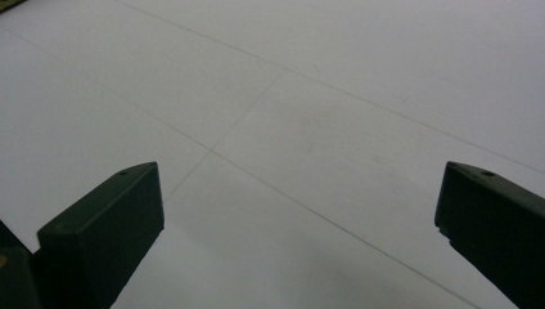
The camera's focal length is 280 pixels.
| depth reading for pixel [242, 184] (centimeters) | 17.6 |
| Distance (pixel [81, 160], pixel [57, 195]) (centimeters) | 2.7 |
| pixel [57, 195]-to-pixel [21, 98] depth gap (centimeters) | 5.0 |
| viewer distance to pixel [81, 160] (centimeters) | 19.5 |
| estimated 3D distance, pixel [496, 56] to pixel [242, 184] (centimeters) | 22.3 |
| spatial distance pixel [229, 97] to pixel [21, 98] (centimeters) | 17.7 |
